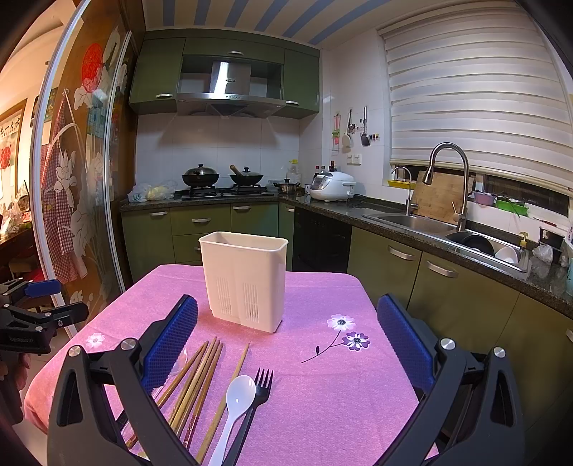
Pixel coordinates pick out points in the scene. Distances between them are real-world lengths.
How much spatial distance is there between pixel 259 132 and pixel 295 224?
46.77 inches

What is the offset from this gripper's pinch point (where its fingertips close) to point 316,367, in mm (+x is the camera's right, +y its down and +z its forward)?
(46, 158, 157)

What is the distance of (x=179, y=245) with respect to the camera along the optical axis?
155.7cm

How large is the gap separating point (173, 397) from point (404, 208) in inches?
59.31

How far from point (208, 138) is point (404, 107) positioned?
1756mm

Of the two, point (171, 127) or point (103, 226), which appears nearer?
point (103, 226)

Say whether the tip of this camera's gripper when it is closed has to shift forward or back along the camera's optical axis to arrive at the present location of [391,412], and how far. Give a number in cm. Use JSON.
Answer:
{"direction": "forward", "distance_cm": 6.0}

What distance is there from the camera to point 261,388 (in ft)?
0.80

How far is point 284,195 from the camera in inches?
74.54

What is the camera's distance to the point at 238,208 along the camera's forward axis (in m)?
1.68

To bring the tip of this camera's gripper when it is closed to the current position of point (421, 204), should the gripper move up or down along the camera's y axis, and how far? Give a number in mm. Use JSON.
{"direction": "up", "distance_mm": 232}

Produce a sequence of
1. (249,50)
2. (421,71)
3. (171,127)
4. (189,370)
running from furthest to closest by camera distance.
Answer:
(171,127) > (249,50) > (421,71) > (189,370)

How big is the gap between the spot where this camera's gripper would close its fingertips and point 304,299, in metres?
0.36

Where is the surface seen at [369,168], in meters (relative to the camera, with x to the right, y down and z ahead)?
(0.662, -0.536, 1.583)

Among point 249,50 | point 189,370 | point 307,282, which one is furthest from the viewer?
point 249,50

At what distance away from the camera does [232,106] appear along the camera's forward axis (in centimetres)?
165.7

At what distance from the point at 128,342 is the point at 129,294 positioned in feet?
1.61

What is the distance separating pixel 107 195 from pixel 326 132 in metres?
1.90

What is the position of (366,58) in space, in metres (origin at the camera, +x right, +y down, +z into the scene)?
(0.705, -1.539, 1.340)

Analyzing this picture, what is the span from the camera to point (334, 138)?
1899 millimetres

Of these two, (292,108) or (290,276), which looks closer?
(290,276)

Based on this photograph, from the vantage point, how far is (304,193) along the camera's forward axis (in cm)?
213.2

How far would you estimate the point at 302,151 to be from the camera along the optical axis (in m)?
2.27

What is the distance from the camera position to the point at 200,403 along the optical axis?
0.20 meters

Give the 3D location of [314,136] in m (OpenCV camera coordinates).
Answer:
(0.304, -1.006, 2.051)

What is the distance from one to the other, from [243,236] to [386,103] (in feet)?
5.34

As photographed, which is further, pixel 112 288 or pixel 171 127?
pixel 171 127
